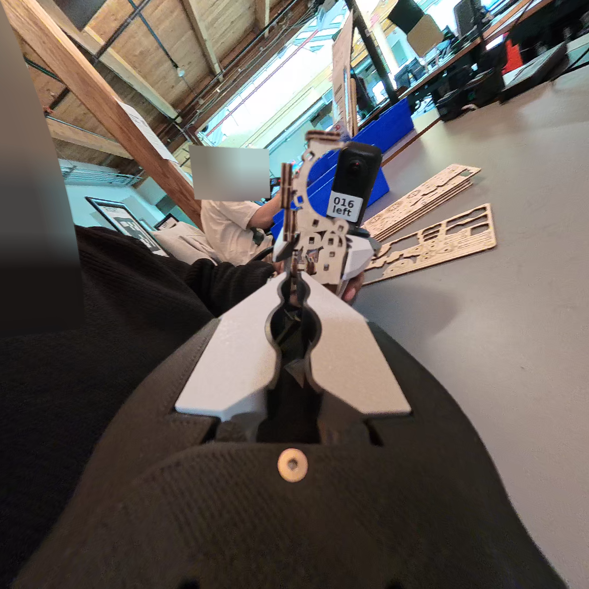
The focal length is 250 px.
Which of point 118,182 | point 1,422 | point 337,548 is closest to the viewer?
point 337,548

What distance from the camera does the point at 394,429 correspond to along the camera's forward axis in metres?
0.060

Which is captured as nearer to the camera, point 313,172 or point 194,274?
point 194,274

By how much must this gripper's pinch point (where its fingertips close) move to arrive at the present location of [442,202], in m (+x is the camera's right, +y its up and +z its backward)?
(0.216, 0.121, -0.208)

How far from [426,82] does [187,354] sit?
3.254 m

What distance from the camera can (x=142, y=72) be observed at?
3886mm

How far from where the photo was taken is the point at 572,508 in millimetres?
101

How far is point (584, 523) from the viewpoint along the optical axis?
9.7cm

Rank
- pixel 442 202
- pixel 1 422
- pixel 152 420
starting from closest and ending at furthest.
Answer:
1. pixel 152 420
2. pixel 1 422
3. pixel 442 202

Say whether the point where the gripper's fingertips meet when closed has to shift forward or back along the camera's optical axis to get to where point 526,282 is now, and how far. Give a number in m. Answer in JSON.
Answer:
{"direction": "forward", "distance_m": 0.035}

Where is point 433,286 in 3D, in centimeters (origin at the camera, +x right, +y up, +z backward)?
(14.0, 0.8, -24.8)

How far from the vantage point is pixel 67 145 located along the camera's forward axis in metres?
3.908

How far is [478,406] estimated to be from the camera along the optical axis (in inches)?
5.85

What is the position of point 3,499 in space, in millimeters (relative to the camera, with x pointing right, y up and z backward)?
(-167, -118, -142)

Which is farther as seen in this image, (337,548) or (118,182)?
(118,182)

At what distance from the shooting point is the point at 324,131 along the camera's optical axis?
0.435 ft

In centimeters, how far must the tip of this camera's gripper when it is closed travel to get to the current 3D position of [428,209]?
31.5

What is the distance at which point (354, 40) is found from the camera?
447.4 centimetres

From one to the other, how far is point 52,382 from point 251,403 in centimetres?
20.7

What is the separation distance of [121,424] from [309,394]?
28.6 centimetres

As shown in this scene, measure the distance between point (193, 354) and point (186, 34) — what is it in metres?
5.789

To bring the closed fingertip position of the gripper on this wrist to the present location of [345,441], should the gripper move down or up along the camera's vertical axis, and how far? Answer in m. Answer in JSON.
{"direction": "down", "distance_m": 0.049}

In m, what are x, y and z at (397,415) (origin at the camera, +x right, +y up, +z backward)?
(0.026, -0.031, -0.063)

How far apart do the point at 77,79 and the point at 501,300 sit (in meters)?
2.397

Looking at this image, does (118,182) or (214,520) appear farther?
(118,182)

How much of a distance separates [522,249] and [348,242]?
15.1cm

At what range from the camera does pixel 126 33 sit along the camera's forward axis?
3.170 m
